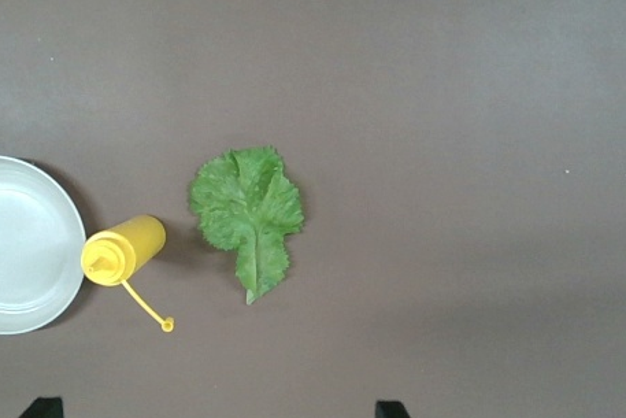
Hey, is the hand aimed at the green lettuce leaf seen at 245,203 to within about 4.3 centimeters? Yes
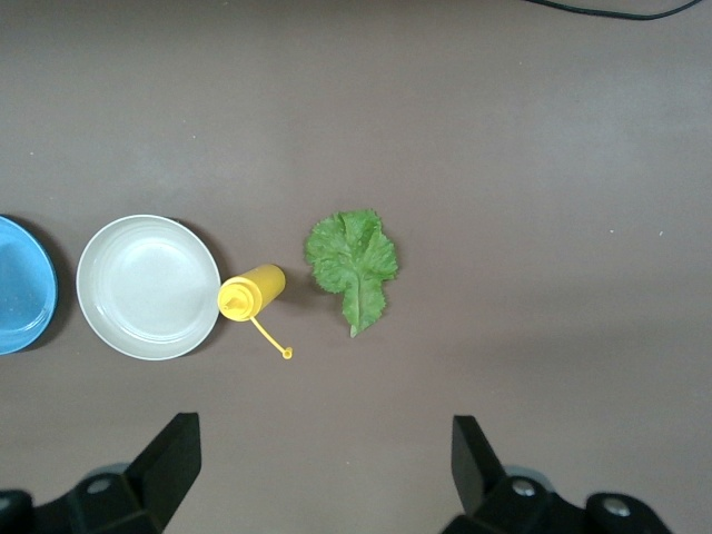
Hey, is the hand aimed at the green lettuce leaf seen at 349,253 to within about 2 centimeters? No
